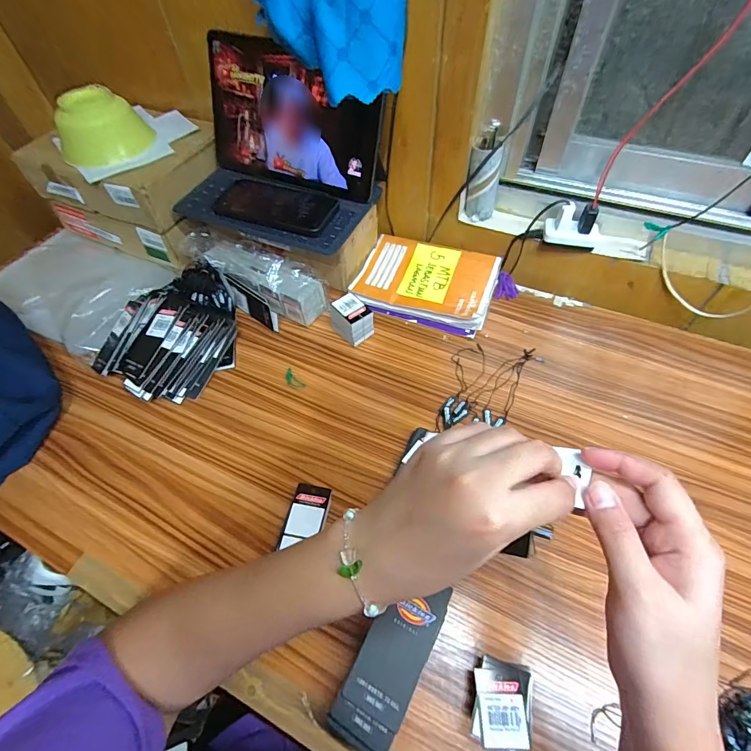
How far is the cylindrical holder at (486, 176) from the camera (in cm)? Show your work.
Edge pixels: (493, 118), (475, 222)
True size ~ 14.9 cm
Size in pixels = sqrt((493 - 475)**2 + (222 - 118)**2) = 106 px
Focal length ~ 400 px
Distance from the camera = focal length * true size / size in pixels = 400 * 14.9 / 106 = 56.2 cm
